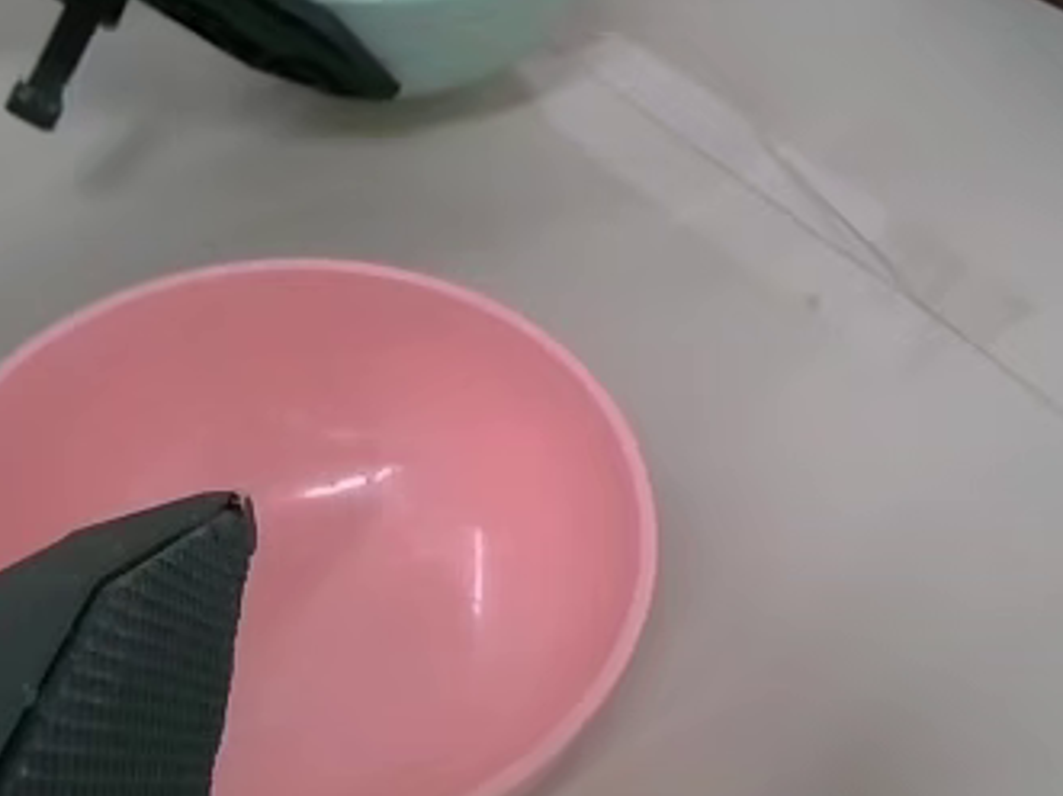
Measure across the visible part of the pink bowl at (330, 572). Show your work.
Real size: about 13.0 cm
Edge pixels: (4, 367), (580, 730)
Size in the image = sqrt((580 - 4)^2 + (730 - 367)^2) = 681 px
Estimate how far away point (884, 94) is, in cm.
45.1
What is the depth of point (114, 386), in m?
0.263
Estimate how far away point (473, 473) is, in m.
0.289
